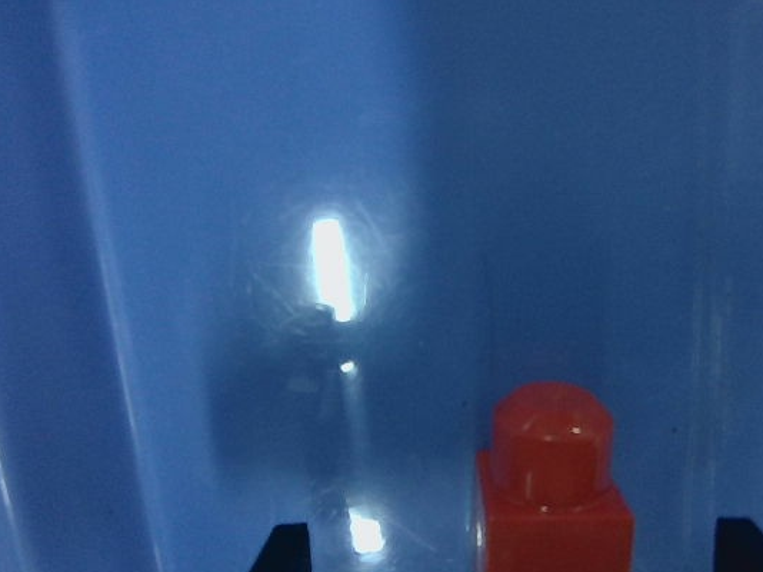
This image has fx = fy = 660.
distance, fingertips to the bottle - not in frame
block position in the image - x=557, y=525
